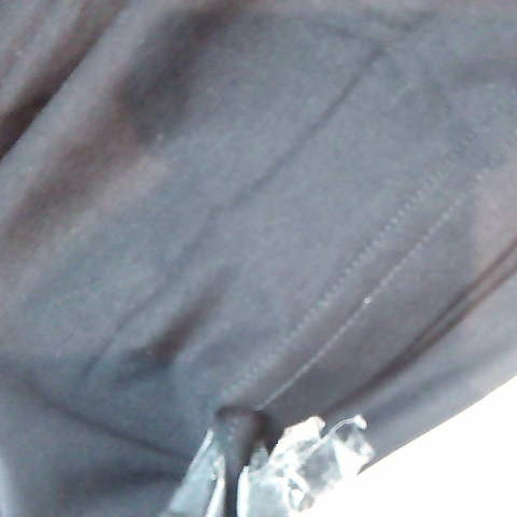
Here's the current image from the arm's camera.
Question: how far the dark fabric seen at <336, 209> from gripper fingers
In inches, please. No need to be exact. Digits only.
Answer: 2

